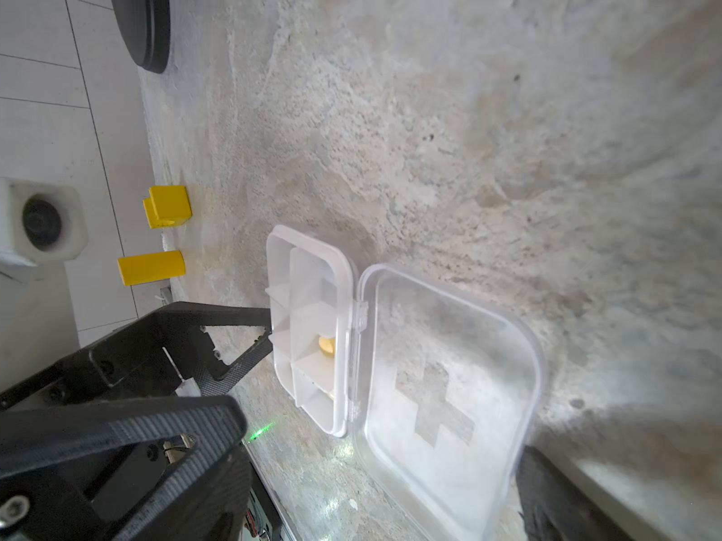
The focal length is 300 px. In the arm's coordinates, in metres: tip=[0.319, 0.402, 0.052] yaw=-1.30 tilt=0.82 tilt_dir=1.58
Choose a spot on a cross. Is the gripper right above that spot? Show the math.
Cross: at (425, 391)
Going straight down, the gripper lands at: (444, 407)
Gap right in the image ≈ -0.009 m
Gap up in the image ≈ 0.002 m
Image right, in the arm's axes = (cos(yaw), sin(yaw)) = (cos(-1.30), sin(-1.30)) = (0.267, -0.964)
Image up, in the arm's axes = (-sin(yaw), cos(yaw)) = (0.964, 0.267)
Move = gap right × image right + gap up × image up = -0.009 × (0.267, -0.964) + 0.002 × (0.964, 0.267) = (0.000, 0.009) m
Goal = tip + move = (0.319, 0.402) + (0.000, 0.009) = (0.319, 0.411) m
Distance to move = √(0.000² + 0.009²) = 0.009 m
Lined up (within 0.02 m)? 0.009 < 0.02, so yes
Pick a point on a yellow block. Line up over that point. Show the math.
Yellow block: at (160, 265)
Going straight down, the gripper lands at: (444, 407)
Gap right in the image ≈ -0.385 m
Gap up in the image ≈ -0.003 m
Image right, in the arm's axes = (cos(yaw), sin(yaw)) = (cos(-1.30), sin(-1.30)) = (0.267, -0.964)
Image up, in the arm's axes = (-sin(yaw), cos(yaw)) = (0.964, 0.267)
Move = gap right × image right + gap up × image up = -0.385 × (0.267, -0.964) + (-0.003) × (0.964, 0.267) = (-0.106, 0.370) m
Goal = tip + move = (0.319, 0.402) + (-0.106, 0.370) = (0.213, 0.772) m
Distance to move = √((-0.106)² + 0.370²) = 0.385 m
Lined up already (within 0.02 m)? 0.385 ≥ 0.02, so no
